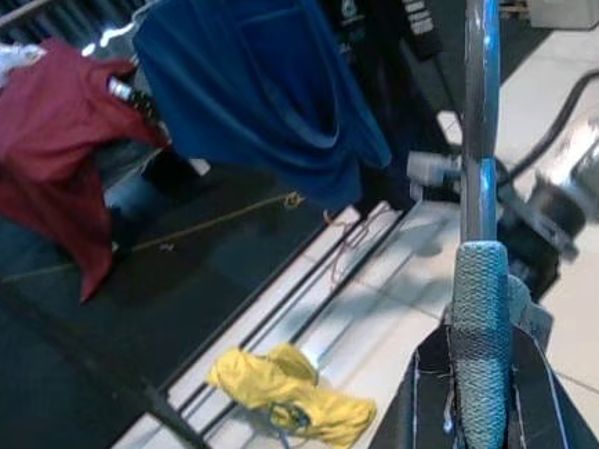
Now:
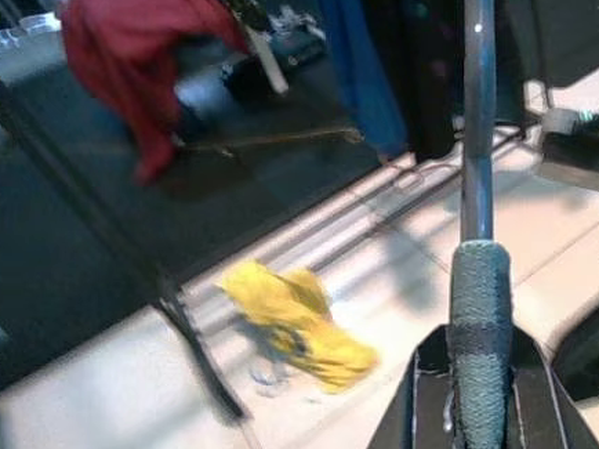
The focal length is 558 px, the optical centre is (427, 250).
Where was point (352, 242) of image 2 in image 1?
[321, 305]
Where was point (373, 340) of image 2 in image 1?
[365, 392]
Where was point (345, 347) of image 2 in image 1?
[341, 406]
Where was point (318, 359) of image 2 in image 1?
[319, 425]
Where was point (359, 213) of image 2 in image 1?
[319, 276]
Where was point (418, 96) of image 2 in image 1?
[351, 158]
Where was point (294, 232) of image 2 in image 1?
[261, 309]
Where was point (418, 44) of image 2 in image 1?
[341, 115]
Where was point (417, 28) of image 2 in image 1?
[336, 101]
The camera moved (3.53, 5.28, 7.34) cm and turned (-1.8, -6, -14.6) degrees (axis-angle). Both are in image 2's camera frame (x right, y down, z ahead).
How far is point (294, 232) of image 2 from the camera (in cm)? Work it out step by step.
Same point in image 1: (261, 309)
Lens distortion: small
Without the rotation = (261, 309) rotated by (1.8, 6, 14.6) degrees = (316, 255)
Shift in y = 255 - 232 = 23 px
Pixels from centre = 255 - 250 = 5 px
Depth = (focal length * move down - pixels from centre * move ahead) / shift = (558 * 5.28 - 5 * 7.34) / 23 = (2946.24 - 36.7) / 23 = 2909.54 / 23 = 126.5 cm
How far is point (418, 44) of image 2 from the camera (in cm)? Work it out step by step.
Same point in image 1: (341, 115)
Lens distortion: small
Without the rotation = (341, 115) rotated by (1.8, 6, 14.6) degrees = (438, 88)
Shift in y = 88 - 44 = 44 px
Pixels from centre = 88 - 250 = -162 px
Depth = (focal length * move down - pixels from centre * move ahead) / shift = (558 * 5.28 - (-162) * 7.34) / 44 = (2946.24 - (-1189.08)) / 44 = 4135.32 / 44 = 94.0 cm
